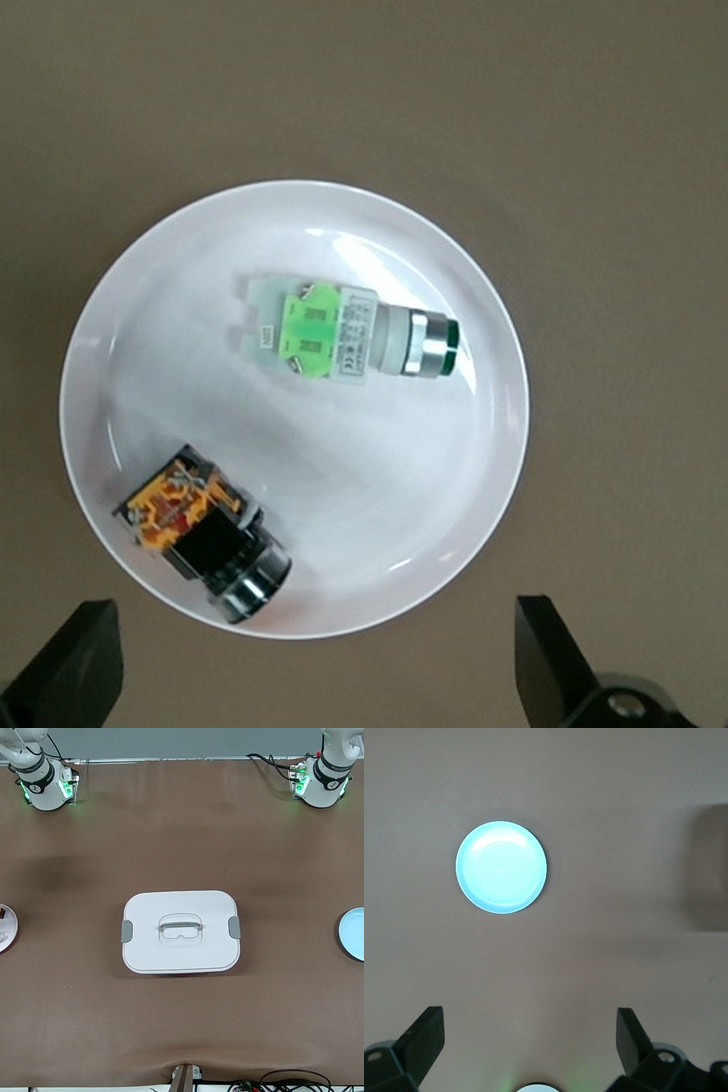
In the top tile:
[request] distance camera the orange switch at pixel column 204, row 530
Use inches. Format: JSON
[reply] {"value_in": 10.1}
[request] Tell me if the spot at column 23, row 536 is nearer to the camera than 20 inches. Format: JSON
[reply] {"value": true}
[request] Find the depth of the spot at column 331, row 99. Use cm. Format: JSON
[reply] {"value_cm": 26.7}
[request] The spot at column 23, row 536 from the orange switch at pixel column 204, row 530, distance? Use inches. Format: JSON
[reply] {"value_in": 3.3}
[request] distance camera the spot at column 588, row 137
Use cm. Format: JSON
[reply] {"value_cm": 27.9}
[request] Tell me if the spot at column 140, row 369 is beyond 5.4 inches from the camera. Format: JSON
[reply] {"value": true}
